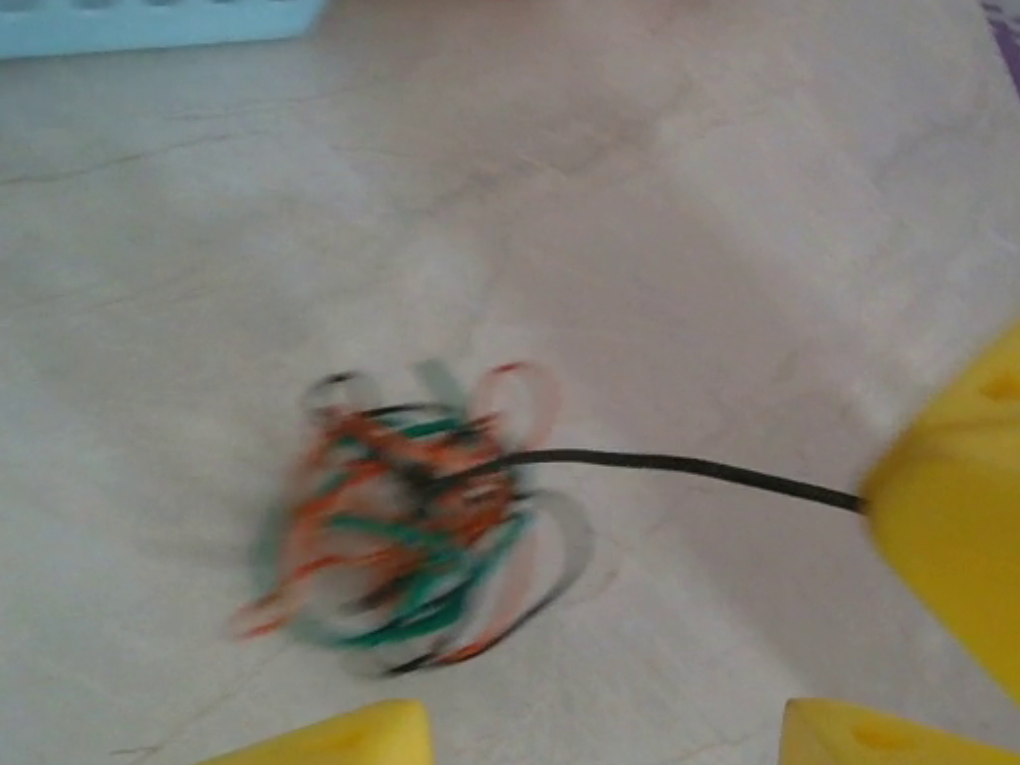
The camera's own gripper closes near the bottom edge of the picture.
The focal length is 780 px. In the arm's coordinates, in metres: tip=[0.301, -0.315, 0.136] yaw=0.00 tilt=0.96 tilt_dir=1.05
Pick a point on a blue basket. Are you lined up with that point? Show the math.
Blue basket: pixel (32, 10)
Going straight down, the gripper lands at: (322, 730)
Offset right in the picture ~ -0.084 m
Offset up in the picture ~ 0.143 m
Picture right, in the arm's axes = (cos(yaw), sin(yaw)) = (cos(0.00), sin(0.00)) = (1.000, 0.000)
Picture up, in the arm's axes = (-sin(yaw), cos(yaw)) = (0.000, 1.000)
Move = offset right * picture right + offset up * picture up = -0.084 * (1.000, 0.000) + 0.143 * (0.000, 1.000) = (-0.084, 0.143) m
New position = tip + move = (0.301, -0.315) + (-0.084, 0.143) = (0.217, -0.172) m
Length of the move = sqrt((-0.084)**2 + 0.143**2) = 0.166 m
Lined up (within 0.02 m)? 0.166 >= 0.02, so no
